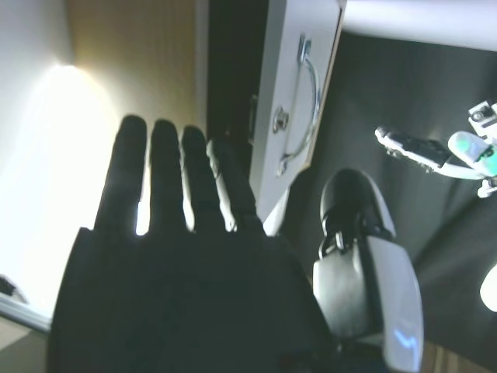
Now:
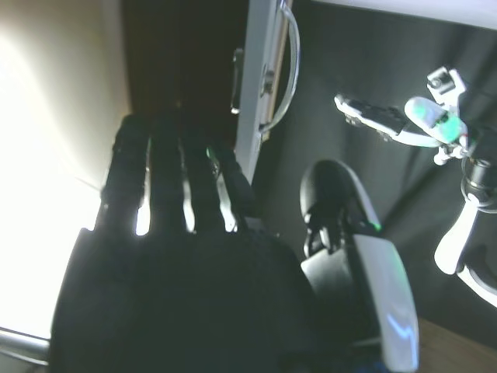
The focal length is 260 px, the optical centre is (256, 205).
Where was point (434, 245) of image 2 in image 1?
[481, 278]
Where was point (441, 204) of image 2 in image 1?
[485, 237]
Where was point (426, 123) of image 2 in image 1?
[470, 157]
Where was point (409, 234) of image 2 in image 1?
[450, 266]
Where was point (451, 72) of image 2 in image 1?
[493, 106]
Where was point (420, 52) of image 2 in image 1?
[461, 85]
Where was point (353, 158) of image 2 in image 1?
[391, 186]
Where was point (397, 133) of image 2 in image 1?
[440, 165]
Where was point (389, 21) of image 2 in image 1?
[429, 56]
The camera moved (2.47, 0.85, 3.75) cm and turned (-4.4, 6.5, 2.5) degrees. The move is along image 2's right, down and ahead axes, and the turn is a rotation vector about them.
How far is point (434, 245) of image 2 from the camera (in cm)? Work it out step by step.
In image 1: (481, 278)
Lens distortion: too large to triangulate
Depth by eye ~ 92.5 cm
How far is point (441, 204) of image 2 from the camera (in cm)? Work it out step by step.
In image 1: (485, 237)
Lens distortion: too large to triangulate
Depth by eye ~ 86.2 cm
